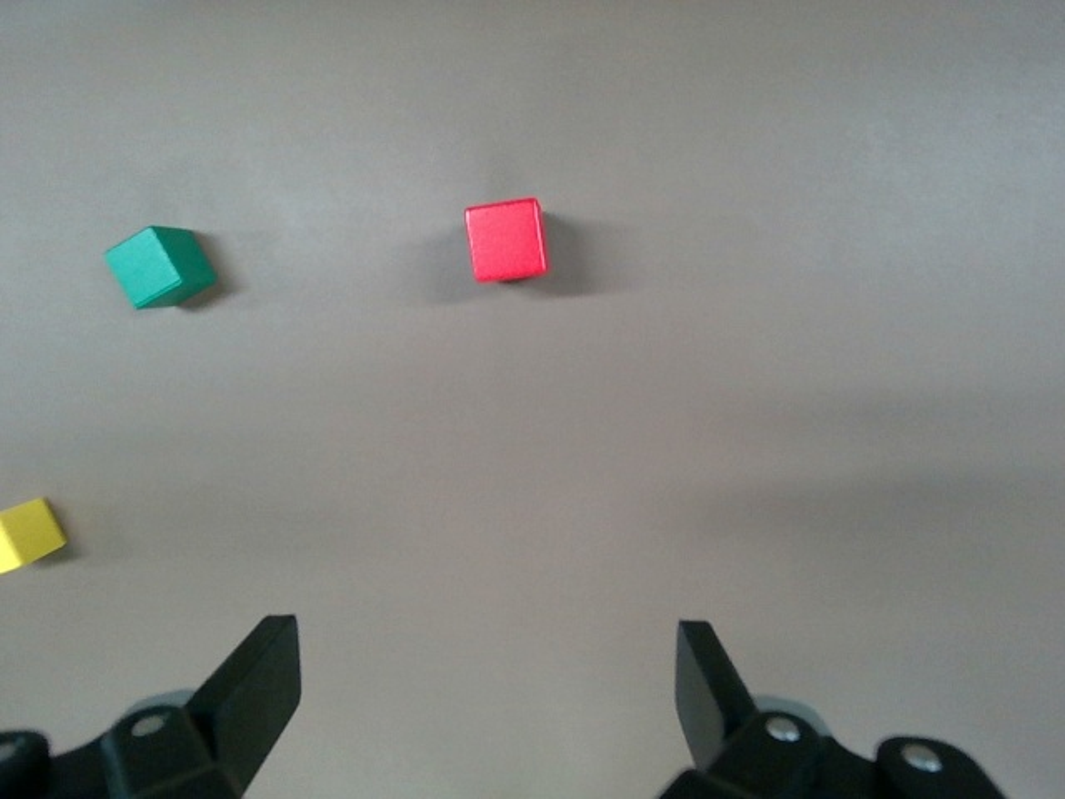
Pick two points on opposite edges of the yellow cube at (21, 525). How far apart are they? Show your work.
Actual size ≈ 5.1 cm
Edges: (15, 506), (34, 559)
Size in pixels = √((34 − 15)² + (559 − 506)²) = 56 px
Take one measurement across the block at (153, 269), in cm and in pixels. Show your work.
Actual size ≈ 6.6 cm
Edges: (122, 287), (198, 246)
Size in pixels = √((198 − 122)² + (287 − 246)²) = 86 px
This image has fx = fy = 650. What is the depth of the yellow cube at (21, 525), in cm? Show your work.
Depth = focal length × actual size ÷ size in pixels = 650 × 5.1 ÷ 56 = 59.2 cm
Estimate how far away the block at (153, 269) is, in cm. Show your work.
Depth = focal length × actual size ÷ size in pixels = 650 × 6.6 ÷ 86 = 49.9 cm
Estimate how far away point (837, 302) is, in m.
0.51
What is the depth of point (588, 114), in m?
0.50
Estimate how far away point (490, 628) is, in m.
0.59
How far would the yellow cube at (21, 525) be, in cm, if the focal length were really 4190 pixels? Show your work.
Depth = focal length × actual size ÷ size in pixels = 4190 × 5.1 ÷ 56 = 381.6 cm
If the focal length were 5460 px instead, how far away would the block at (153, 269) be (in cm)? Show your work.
Depth = focal length × actual size ÷ size in pixels = 5460 × 6.6 ÷ 86 = 419.0 cm
